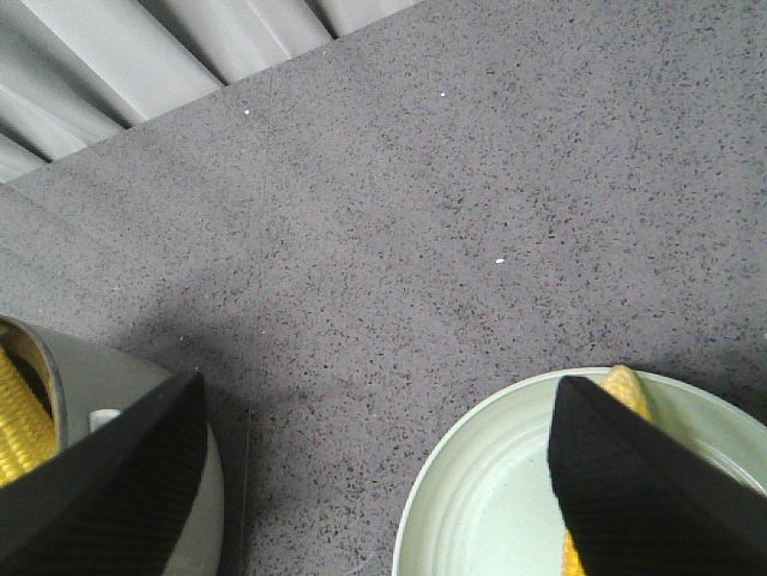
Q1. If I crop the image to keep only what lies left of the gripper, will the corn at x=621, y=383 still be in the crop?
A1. No

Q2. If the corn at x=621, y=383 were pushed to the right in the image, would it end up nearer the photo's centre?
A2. No

